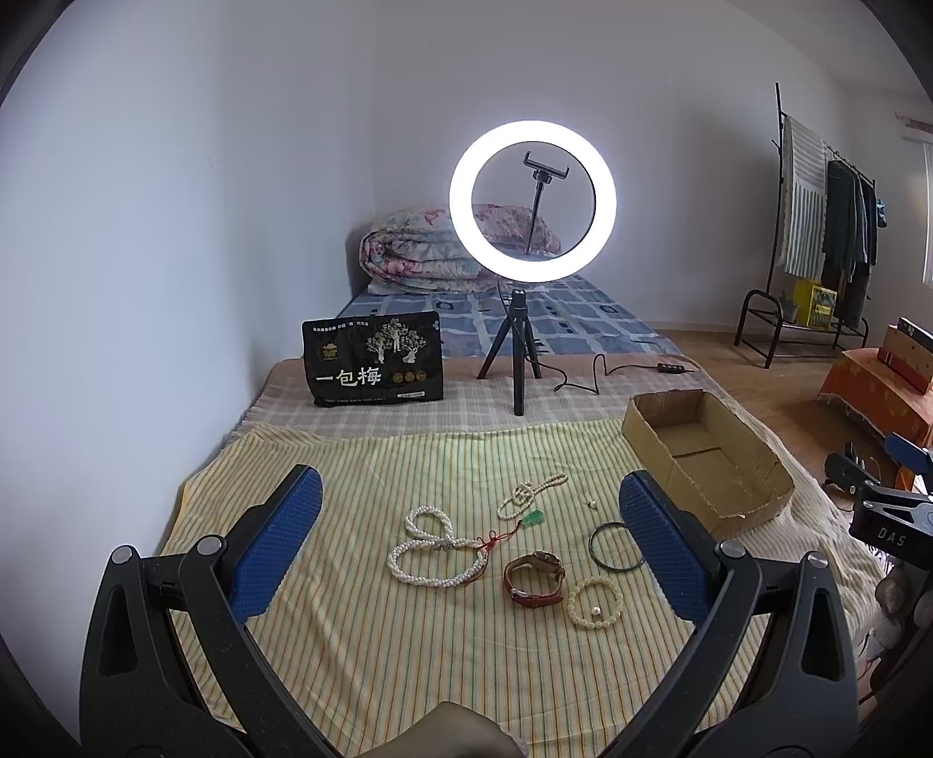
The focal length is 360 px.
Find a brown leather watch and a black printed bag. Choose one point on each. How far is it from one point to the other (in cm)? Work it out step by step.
Brown leather watch: pixel (535, 581), depth ≈ 31.1 cm
Black printed bag: pixel (374, 361), depth ≈ 58.9 cm
Offset across the image ≈ 31.8 cm
Depth offset = 58.9 - 31.1 = 27.8 cm
Straight-line distance = √(offset across the image² + depth offset²) = √(31.8² + 27.8²) = 42.2 cm
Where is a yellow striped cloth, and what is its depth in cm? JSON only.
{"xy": [362, 478], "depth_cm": 43.7}
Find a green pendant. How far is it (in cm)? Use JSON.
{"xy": [534, 518], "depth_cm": 38.5}
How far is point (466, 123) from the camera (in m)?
1.443
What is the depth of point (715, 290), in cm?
183.2
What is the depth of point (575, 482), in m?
0.438
